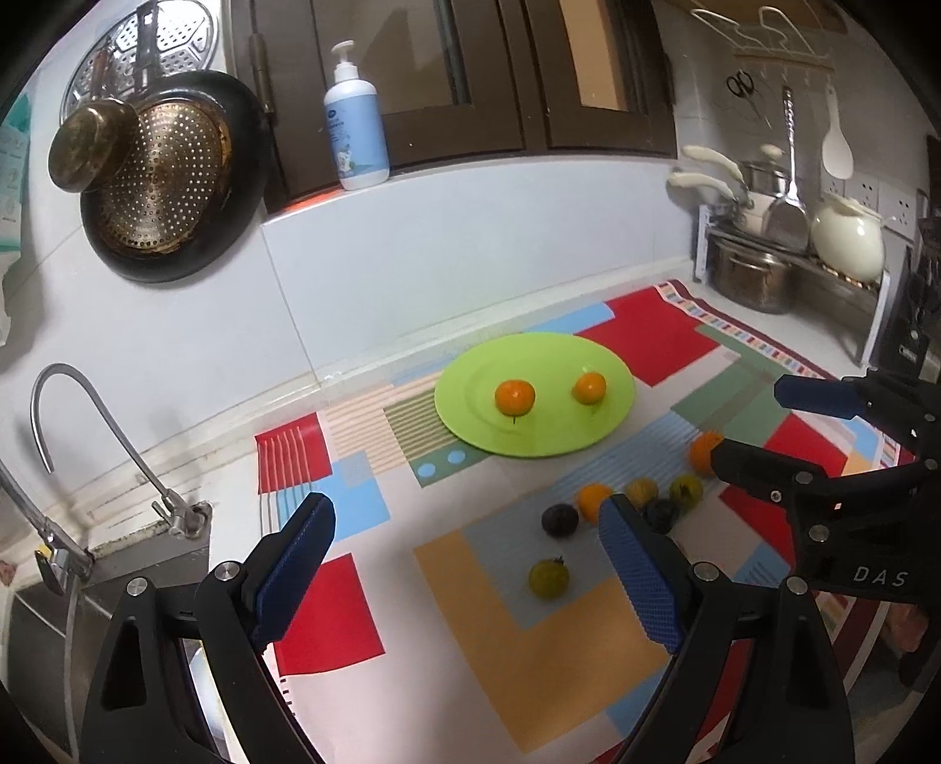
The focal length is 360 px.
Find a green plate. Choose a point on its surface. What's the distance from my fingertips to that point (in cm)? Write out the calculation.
Where the fingertips would meet: pixel (465, 493), depth ≈ 13.1 cm
Green plate: pixel (550, 362), depth ≈ 43.3 cm
Ahead = object depth - fingertip depth = 43.3 - 13.1 = 30.2 cm
Right of the fingertips ≈ 10.3 cm
Down from the fingertips ≈ -8.0 cm
Total distance = sqrt(ahead^2 + right^2 + down^2) = sqrt(30.2^2 + 10.3^2 + (-8.0)^2) = 32.9 cm
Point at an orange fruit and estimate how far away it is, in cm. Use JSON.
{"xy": [589, 499], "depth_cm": 25.2}
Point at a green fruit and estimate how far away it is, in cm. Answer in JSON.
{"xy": [550, 574], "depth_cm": 21.2}
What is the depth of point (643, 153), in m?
0.503
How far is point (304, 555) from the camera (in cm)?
8.4
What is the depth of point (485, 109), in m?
0.376
